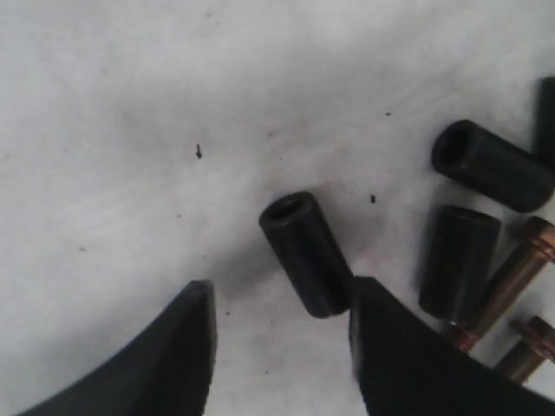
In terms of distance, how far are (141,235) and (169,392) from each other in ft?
0.206

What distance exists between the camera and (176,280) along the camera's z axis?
13.4 centimetres

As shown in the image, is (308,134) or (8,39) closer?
(8,39)

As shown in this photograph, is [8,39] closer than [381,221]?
Yes

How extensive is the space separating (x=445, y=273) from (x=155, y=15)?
0.395ft

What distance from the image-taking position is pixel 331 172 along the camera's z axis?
0.142 m

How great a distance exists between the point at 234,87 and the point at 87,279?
72mm

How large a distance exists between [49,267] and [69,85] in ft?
0.169

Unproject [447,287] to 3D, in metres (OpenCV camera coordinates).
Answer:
(0.056, 0.033, 0.143)

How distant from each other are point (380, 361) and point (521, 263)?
91mm

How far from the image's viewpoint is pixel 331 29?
0.135 meters

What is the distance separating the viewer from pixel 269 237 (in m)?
0.131

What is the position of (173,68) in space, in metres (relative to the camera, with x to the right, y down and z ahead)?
(-0.030, -0.035, 0.124)

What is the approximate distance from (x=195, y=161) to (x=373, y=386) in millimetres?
77

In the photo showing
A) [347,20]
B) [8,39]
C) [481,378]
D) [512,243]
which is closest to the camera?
[481,378]

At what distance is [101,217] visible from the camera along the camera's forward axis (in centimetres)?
12.4

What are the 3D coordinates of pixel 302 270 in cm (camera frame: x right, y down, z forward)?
(0.7, 2.5, 13.0)

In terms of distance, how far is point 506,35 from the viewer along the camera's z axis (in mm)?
152

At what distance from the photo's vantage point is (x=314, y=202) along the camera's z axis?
13.2 cm

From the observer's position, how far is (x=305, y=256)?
0.421 feet

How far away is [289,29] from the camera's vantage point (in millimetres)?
131

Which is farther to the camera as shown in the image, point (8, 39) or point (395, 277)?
point (395, 277)

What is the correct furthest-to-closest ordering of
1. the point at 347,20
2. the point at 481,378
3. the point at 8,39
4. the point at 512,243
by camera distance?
the point at 512,243 → the point at 347,20 → the point at 8,39 → the point at 481,378
